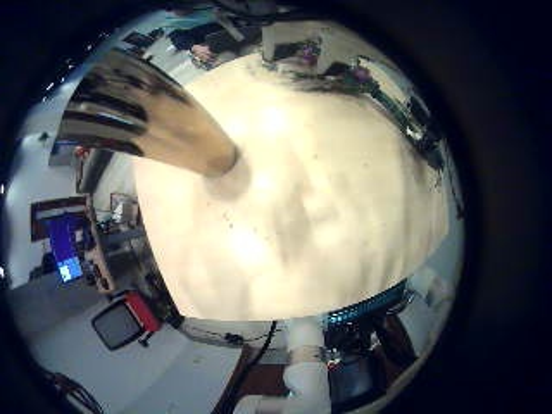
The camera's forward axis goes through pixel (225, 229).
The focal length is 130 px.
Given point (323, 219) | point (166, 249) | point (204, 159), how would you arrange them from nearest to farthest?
1. point (204, 159)
2. point (323, 219)
3. point (166, 249)

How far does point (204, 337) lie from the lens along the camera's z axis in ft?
4.739

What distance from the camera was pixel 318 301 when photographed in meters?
0.238

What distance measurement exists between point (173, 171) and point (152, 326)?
1.442 metres

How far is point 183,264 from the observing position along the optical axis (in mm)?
359

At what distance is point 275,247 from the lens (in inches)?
10.26

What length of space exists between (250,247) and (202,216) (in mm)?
137

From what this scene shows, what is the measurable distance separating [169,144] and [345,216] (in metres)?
0.316

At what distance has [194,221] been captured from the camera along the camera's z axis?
322 millimetres

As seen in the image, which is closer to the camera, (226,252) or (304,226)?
(304,226)

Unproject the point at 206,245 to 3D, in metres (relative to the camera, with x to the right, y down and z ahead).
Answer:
(-0.055, 0.041, 0.321)

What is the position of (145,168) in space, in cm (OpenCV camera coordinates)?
(-27.8, -20.8, 36.5)

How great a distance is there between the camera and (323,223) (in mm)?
218

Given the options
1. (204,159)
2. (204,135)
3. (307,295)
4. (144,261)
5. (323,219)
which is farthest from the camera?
(144,261)

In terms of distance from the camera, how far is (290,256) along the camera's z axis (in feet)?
0.824

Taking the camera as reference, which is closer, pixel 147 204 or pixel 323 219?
pixel 323 219

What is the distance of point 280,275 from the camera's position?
0.868 ft

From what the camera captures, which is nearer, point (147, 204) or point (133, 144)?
point (133, 144)

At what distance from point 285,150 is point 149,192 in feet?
1.322

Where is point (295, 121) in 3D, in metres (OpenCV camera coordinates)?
(0.143, -0.229, 0.199)

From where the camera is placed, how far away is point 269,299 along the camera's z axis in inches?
11.06

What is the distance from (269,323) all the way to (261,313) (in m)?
1.125

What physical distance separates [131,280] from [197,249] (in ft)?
6.677
